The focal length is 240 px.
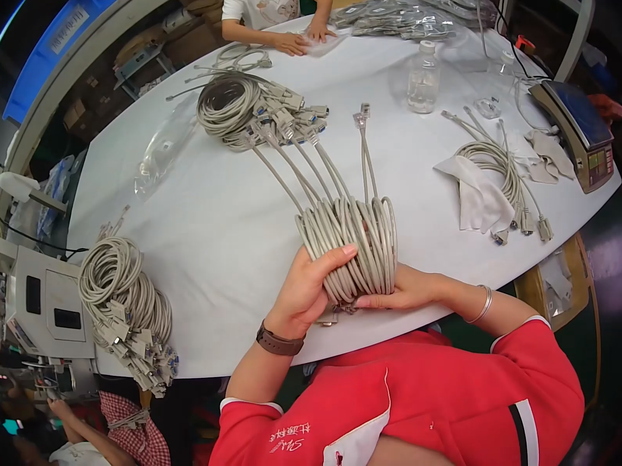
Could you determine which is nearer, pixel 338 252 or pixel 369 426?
pixel 369 426

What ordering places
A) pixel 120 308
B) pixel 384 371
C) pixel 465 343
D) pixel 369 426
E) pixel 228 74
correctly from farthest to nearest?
pixel 465 343, pixel 228 74, pixel 120 308, pixel 384 371, pixel 369 426

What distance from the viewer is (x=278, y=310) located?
0.848 ft

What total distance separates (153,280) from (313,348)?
1.317 feet

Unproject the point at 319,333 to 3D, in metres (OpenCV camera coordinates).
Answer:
(0.014, 0.165, 0.368)

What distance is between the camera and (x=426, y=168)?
1.350ft

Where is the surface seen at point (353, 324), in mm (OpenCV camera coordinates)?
(68, 146, 360)

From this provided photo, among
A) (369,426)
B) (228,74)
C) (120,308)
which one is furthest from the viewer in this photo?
(228,74)

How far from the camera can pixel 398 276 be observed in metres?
0.290

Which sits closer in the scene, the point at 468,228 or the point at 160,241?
the point at 468,228

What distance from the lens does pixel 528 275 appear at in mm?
713

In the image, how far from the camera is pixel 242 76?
44.0 centimetres

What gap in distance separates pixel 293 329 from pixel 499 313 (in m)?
0.301

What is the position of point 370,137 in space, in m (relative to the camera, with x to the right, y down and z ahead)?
(0.119, -0.191, 0.444)

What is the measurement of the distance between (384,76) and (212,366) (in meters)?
0.770

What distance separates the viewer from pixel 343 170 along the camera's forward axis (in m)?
0.471

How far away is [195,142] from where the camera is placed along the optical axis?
561mm

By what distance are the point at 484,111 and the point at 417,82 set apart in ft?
0.646

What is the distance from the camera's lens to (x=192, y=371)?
1.268 ft

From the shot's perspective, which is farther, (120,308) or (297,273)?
(120,308)

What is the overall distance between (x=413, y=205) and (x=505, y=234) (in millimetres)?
192

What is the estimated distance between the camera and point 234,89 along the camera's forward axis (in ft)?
1.707

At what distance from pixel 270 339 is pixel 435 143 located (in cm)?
46.6
